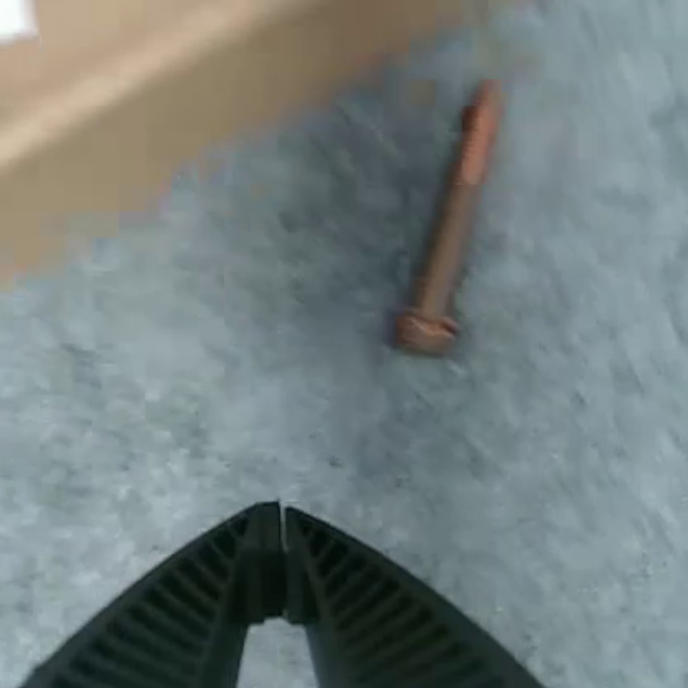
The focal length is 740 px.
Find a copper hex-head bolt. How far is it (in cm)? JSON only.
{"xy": [426, 330], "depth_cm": 19.4}
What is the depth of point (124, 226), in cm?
21.0
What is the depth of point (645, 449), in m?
0.211
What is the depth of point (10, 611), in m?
0.211
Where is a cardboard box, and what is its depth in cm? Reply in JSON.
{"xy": [185, 78], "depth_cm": 15.1}
